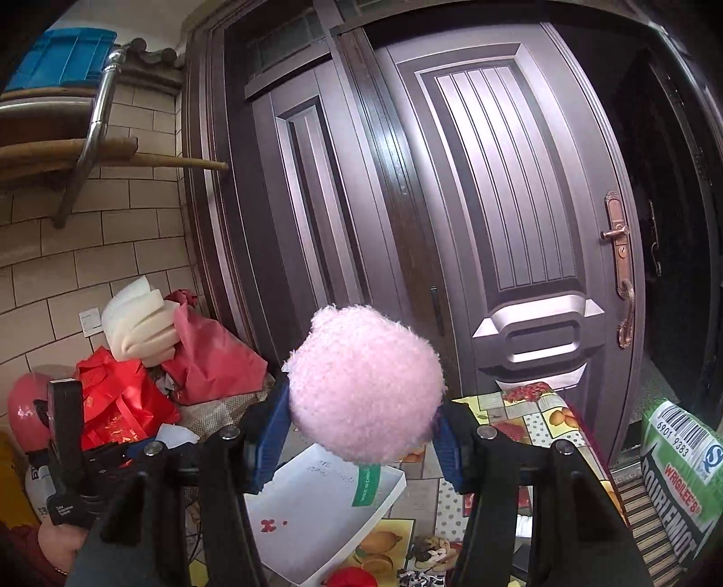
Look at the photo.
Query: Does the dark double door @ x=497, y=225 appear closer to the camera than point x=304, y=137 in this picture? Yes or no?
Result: Yes
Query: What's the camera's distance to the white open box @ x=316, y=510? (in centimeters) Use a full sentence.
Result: The camera sees the white open box @ x=316, y=510 at a depth of 40.0 centimeters.
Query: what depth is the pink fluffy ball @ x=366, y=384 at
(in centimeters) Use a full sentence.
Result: Along the camera's viewing axis, the pink fluffy ball @ x=366, y=384 is 9.5 centimeters out.
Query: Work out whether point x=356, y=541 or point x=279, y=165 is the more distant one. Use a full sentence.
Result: In terms of distance to the camera, between point x=356, y=541 and point x=279, y=165 the larger belongs to point x=279, y=165.
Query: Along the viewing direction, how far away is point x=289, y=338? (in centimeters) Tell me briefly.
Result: The distance from the camera to point x=289, y=338 is 102.1 centimeters.
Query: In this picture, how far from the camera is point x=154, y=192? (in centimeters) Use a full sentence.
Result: Seen from the camera, point x=154, y=192 lies at a depth of 80.8 centimeters.
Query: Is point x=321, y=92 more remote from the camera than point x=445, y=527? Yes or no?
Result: Yes
